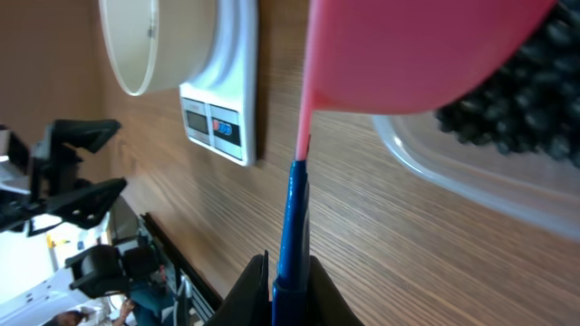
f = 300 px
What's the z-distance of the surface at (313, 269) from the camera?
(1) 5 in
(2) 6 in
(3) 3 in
(3) 3 in
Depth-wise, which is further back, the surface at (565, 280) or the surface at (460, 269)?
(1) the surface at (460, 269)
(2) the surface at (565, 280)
(1) the surface at (460, 269)
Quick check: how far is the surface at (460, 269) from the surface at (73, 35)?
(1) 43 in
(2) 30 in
(1) 43 in
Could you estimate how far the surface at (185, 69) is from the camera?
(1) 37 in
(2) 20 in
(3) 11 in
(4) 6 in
(3) 11 in
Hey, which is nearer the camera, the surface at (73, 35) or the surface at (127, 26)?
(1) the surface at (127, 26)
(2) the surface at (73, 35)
(1) the surface at (127, 26)
